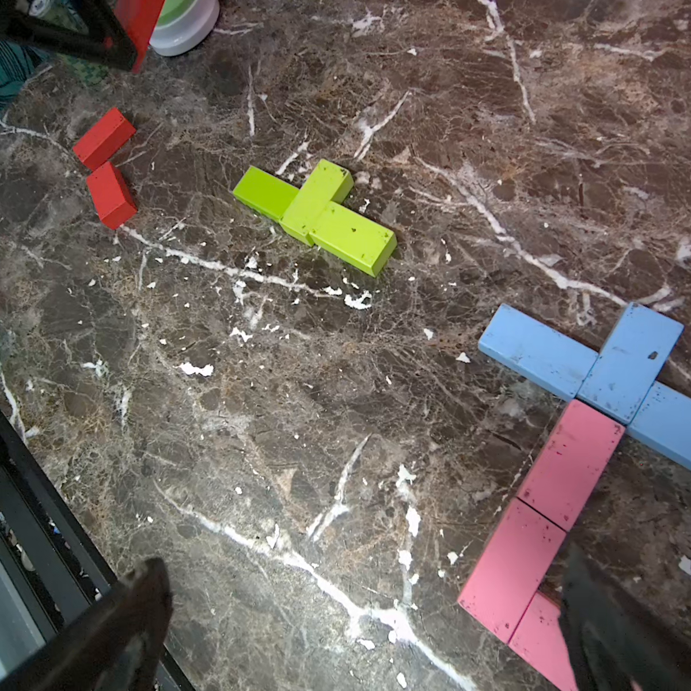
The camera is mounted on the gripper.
- How far forward is the lime green block near (346,234), measured from the fingertips along where the gripper points?
(a) 426 millimetres
(b) 793 millimetres
(c) 229 millimetres
(d) 1473 millimetres
- c
- From the wrist camera view, how far is the pink block near (523,545) from the fingertips?
(a) 72 millimetres
(b) 202 millimetres
(c) 143 millimetres
(d) 102 millimetres
- c
- how far up or down should you move the gripper, in its own frame, to line up on the lime green block near (346,234)?
(a) down: 35 millimetres
(b) up: 35 millimetres
- b
- need to line the fingers up with the lime green block near (346,234), which way, left or right?
(a) left
(b) right
- a
